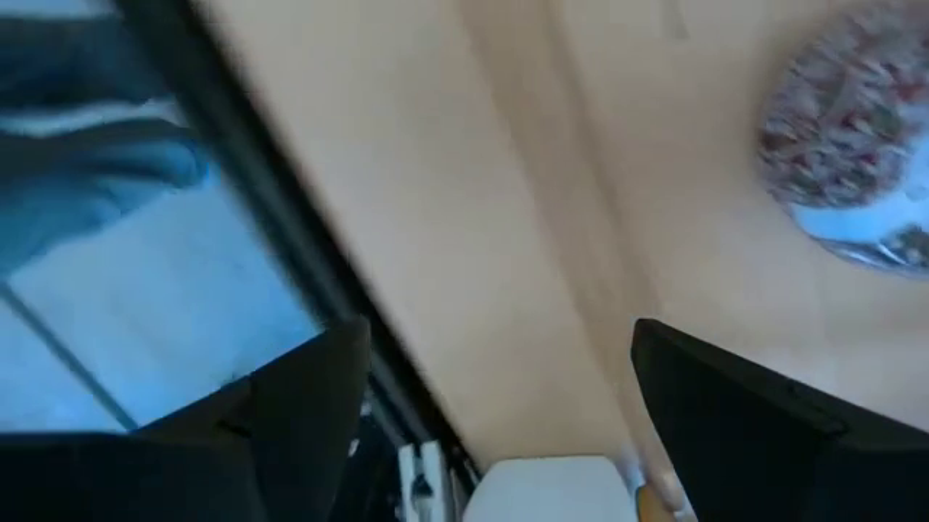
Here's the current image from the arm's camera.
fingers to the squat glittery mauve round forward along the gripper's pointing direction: 8 millimetres
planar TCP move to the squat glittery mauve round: 72 millimetres to the right, 44 millimetres up
